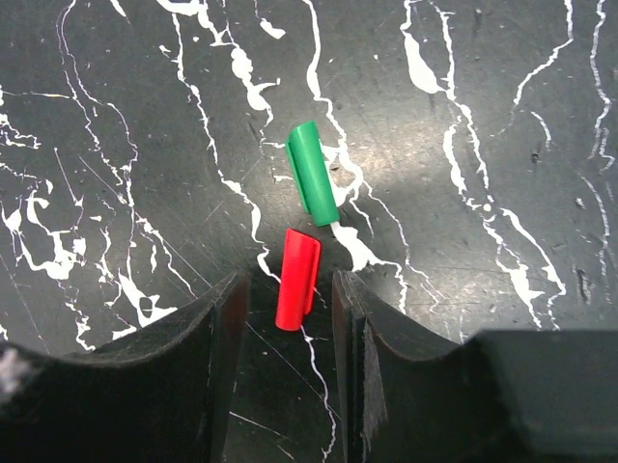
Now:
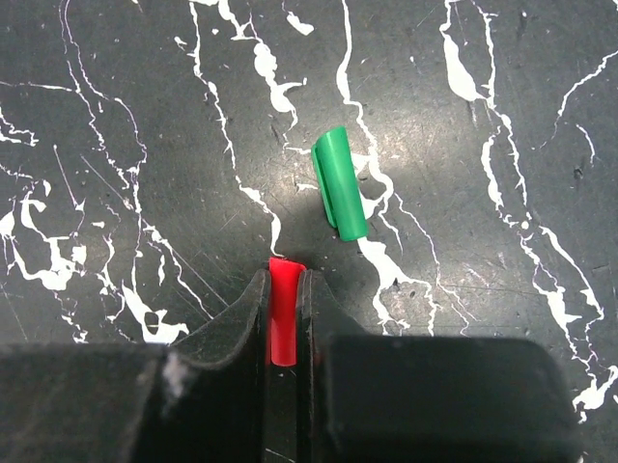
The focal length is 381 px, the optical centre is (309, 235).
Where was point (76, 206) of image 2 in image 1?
[76, 202]
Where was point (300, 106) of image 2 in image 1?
[275, 104]
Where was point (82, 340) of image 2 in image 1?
[84, 324]
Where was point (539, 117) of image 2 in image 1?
[496, 106]
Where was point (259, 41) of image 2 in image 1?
[235, 46]
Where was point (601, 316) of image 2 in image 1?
[562, 292]
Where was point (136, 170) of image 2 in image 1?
[128, 167]
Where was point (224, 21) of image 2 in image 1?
[203, 29]
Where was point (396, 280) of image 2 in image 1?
[368, 262]
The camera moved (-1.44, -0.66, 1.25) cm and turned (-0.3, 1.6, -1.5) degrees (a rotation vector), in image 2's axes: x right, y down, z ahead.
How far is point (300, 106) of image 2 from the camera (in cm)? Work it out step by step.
Match in image 1: (275, 104)
Lens distortion: small
With the camera's turn undone = (275, 104) rotated by (0.3, -1.6, 1.5) degrees = (268, 100)
Parallax in x = 268 − 300 = -32 px
Pixels from centre = 268 − 309 = -41 px
Depth = (focal length × move right − pixels from centre × move ahead) ÷ parallax = (381 × (-1.44) − (-41) × 1.25) ÷ (-32) = (-548.64 − (-51.25)) ÷ (-32) = -497.39 ÷ (-32) = 15.5 cm
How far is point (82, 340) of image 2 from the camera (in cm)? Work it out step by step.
Match in image 1: (84, 324)
Lens distortion: small
With the camera's turn undone = (84, 324) rotated by (0.3, -1.6, 1.5) degrees = (67, 317)
Parallax in y = 317 − 340 = -23 px
Pixels from centre = 317 − 235 = 82 px
Depth = (focal length × move down − pixels from centre × move ahead) ÷ parallax = (381 × (-0.66) − 82 × 1.25) ÷ (-23) = (-251.46 − 102.5) ÷ (-23) = -353.96 ÷ (-23) = 15.4 cm
